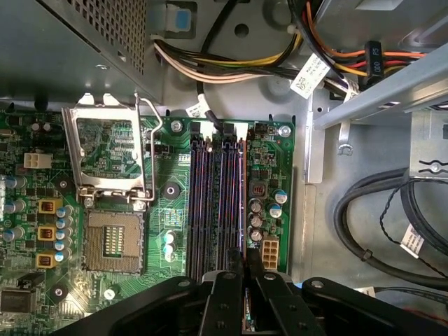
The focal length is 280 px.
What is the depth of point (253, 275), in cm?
12.3
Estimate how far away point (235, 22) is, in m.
0.20
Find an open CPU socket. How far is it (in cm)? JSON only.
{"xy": [113, 241], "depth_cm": 18.8}
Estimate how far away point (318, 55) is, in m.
0.15
